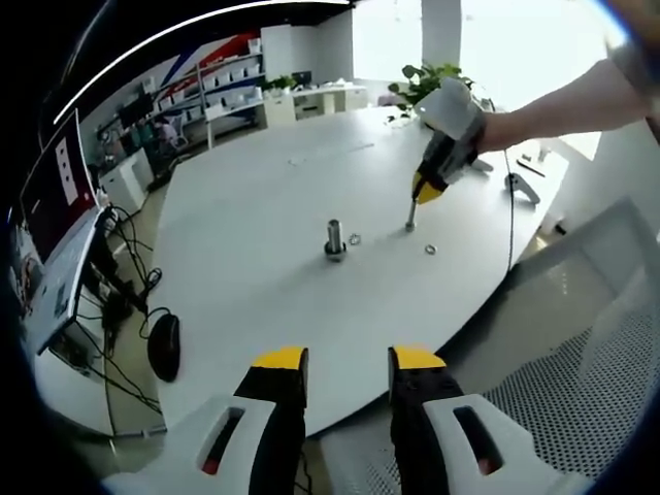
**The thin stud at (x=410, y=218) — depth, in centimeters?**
38 cm

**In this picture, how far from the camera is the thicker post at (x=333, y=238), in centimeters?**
32 cm

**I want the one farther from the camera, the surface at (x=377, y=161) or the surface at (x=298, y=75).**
the surface at (x=298, y=75)

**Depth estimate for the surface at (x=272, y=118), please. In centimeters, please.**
245 cm

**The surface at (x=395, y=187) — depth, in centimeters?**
49 cm

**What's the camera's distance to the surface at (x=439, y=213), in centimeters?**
42 cm

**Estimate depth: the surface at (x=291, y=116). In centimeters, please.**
257 cm

